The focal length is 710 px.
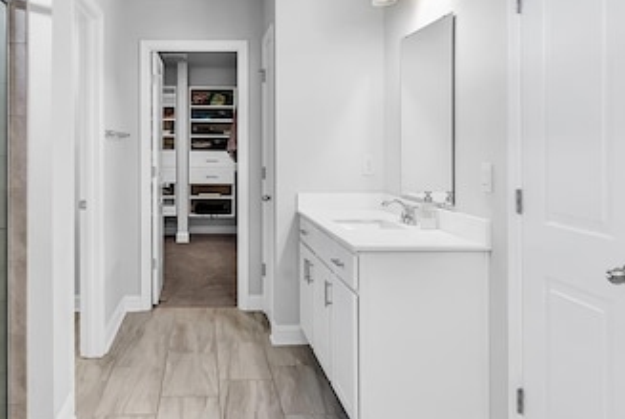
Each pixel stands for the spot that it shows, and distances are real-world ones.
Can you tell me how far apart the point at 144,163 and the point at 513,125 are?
10.7 ft

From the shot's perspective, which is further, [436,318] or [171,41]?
[171,41]

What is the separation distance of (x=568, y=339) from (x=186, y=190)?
7587 millimetres

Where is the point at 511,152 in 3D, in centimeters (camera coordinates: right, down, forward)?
(72, -21, 278)

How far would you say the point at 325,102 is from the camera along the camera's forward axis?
4.63 meters

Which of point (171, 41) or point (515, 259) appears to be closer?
point (515, 259)

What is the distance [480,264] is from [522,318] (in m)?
0.35

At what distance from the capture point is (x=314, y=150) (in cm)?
464

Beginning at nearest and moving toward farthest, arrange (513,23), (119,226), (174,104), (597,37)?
(597,37)
(513,23)
(119,226)
(174,104)

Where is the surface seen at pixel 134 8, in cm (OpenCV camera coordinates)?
(-135, -153, 528)

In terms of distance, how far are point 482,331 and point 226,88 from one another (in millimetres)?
7213

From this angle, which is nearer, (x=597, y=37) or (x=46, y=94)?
(x=597, y=37)

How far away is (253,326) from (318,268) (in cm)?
136

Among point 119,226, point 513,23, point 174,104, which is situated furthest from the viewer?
point 174,104

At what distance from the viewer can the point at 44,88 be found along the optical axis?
285 centimetres

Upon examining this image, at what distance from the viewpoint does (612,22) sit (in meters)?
2.18

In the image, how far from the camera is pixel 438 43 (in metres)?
3.60

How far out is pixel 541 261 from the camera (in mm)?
2625

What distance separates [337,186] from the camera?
4.68 metres

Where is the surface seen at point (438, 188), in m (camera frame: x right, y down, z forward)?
(0.60, -0.10, 3.62)

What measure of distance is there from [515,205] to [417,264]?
1.51 ft

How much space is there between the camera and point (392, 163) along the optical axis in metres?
4.48

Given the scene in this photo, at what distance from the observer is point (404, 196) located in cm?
418
